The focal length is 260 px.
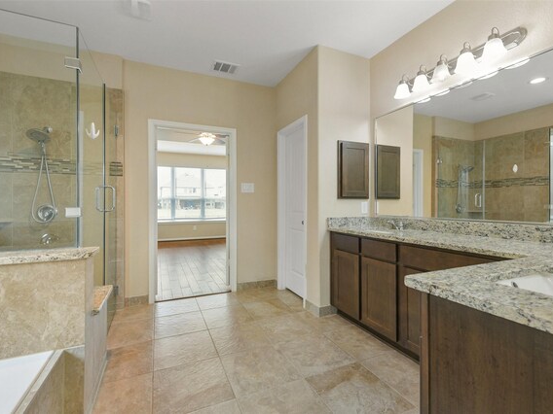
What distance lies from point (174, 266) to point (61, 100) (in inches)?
128

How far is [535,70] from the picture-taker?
1721 mm

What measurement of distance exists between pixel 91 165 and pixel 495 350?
2.83 metres

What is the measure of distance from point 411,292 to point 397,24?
2332 mm

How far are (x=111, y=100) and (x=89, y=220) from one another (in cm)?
148

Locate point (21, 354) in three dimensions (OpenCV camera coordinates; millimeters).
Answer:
(-1248, 723, 1223)

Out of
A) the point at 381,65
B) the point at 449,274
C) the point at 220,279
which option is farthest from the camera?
the point at 220,279

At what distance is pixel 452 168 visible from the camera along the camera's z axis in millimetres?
2219

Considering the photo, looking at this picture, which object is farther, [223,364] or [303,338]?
[303,338]

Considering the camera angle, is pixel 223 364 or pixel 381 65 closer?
pixel 223 364

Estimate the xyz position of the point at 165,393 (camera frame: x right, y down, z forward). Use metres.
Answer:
(-0.69, 1.15, 1.56)

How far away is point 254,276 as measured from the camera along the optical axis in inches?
138

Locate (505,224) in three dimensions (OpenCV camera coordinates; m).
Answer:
(1.64, 0.12, 1.87)

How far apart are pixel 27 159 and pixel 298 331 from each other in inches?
109

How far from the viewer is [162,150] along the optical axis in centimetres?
711

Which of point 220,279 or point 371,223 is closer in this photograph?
point 371,223

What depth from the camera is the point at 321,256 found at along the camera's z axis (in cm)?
269

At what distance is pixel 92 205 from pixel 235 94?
2204mm

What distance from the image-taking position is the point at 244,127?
137 inches

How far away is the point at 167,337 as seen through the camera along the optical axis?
87.1 inches

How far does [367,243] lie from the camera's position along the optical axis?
2.26m

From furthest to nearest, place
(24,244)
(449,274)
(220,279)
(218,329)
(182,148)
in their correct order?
(182,148), (220,279), (218,329), (24,244), (449,274)

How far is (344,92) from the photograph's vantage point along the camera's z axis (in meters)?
2.77
